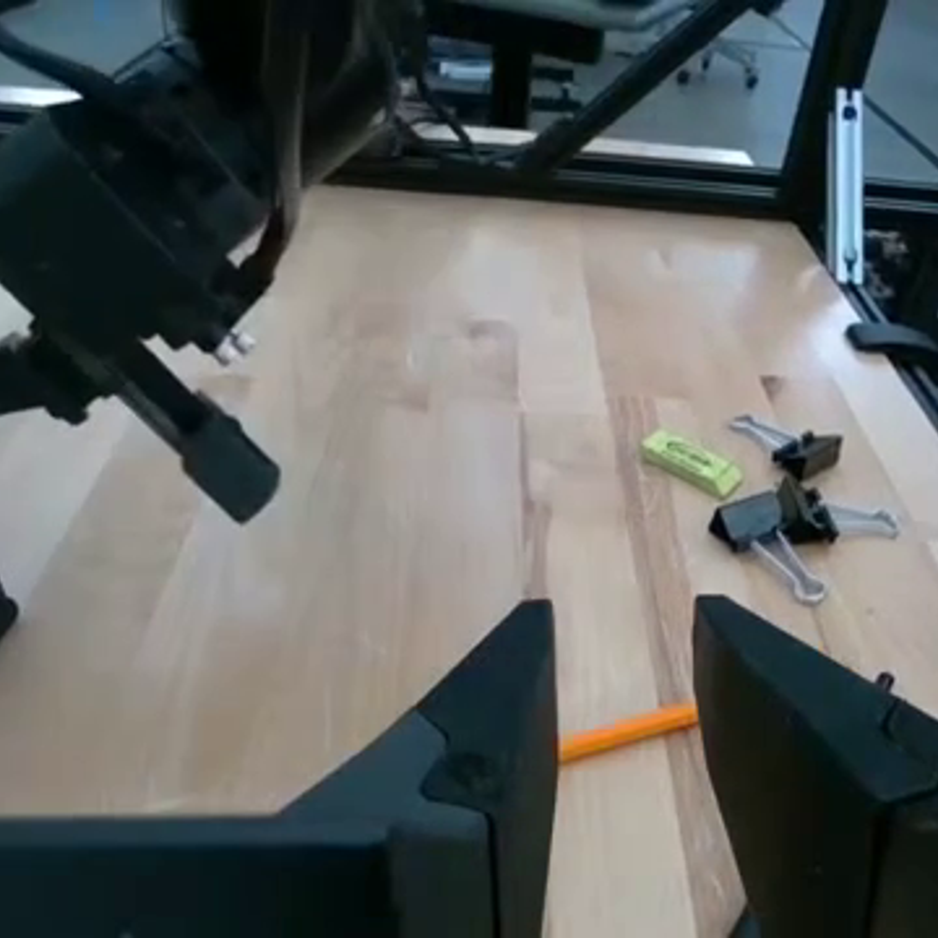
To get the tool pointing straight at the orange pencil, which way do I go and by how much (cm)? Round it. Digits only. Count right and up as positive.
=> [+4, -12]
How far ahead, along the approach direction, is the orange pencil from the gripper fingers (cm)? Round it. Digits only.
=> 15
